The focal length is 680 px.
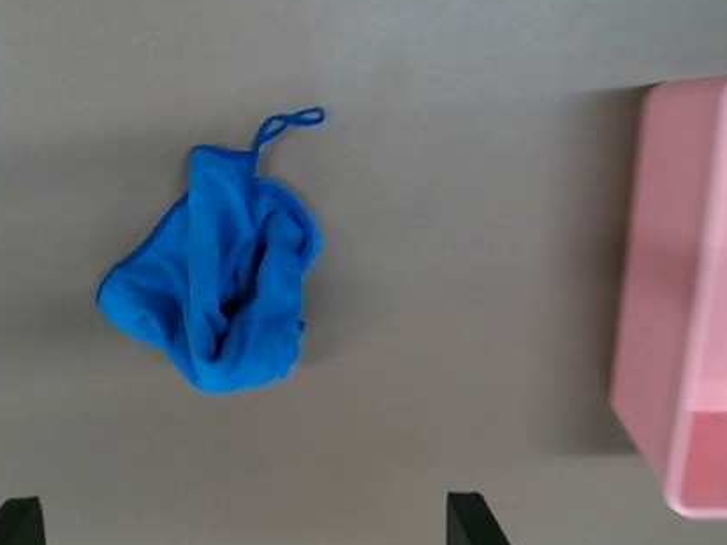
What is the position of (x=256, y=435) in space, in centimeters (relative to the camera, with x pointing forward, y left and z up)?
(47.6, 7.6, -11.4)

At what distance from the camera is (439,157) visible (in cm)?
42.9

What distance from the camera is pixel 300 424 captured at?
47.6 centimetres

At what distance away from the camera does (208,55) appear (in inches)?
15.76

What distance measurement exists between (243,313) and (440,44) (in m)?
0.198

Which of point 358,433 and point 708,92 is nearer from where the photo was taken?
point 708,92

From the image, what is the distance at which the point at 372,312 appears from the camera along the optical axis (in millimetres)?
456

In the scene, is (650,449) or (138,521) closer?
(650,449)

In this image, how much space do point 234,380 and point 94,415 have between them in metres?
0.145

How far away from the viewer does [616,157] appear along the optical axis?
0.437 meters

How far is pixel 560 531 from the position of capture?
516mm

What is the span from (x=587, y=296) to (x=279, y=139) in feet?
0.738

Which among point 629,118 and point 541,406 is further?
point 541,406

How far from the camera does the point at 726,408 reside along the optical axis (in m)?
0.494

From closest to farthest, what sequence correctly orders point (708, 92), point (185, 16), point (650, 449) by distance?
point (708, 92)
point (185, 16)
point (650, 449)

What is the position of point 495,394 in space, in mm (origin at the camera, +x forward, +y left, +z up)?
(479, -89, -83)

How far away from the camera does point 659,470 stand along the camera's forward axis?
40.7 cm

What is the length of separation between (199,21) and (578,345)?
32.1cm

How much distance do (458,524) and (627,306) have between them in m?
0.347

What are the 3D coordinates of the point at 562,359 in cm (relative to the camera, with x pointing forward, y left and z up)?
(47.5, -13.2, -5.8)

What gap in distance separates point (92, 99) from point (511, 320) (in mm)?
304

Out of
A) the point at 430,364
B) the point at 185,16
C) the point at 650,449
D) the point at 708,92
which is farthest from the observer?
the point at 430,364

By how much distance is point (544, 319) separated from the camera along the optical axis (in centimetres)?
46.6
